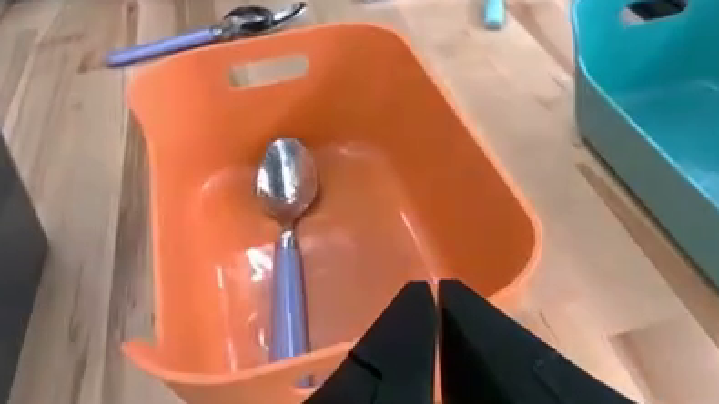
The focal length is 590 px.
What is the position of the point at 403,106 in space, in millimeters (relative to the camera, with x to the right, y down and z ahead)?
(25, -54, 335)

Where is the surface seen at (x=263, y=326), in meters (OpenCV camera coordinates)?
(-0.044, 0.057, 0.273)

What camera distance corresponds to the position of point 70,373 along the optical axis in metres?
0.27

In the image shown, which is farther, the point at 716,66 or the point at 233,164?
the point at 716,66

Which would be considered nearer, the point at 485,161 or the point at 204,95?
the point at 485,161

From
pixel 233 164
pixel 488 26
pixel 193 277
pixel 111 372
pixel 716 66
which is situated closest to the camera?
pixel 111 372

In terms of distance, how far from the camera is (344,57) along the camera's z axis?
33.6 centimetres

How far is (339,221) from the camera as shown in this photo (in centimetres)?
32.3

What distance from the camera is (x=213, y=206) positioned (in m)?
0.34

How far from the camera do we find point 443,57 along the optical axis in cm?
45.2

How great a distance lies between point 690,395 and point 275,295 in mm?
186

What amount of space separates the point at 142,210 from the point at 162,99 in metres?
0.07

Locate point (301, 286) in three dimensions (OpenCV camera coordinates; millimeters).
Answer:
(-28, 41, 288)

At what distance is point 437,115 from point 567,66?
0.20m

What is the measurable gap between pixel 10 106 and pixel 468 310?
1.500ft

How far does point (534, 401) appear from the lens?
0.204 feet

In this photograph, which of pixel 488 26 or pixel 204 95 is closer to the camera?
pixel 204 95

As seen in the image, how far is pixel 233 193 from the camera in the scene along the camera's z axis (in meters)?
0.34

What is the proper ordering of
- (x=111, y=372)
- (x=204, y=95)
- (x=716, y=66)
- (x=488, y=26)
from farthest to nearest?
(x=488, y=26) > (x=716, y=66) > (x=204, y=95) > (x=111, y=372)

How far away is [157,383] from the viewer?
10.32 inches

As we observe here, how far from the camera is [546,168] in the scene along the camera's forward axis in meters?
0.35

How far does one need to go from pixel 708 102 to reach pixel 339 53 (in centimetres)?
24.2

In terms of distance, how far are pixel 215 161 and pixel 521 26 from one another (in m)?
0.28
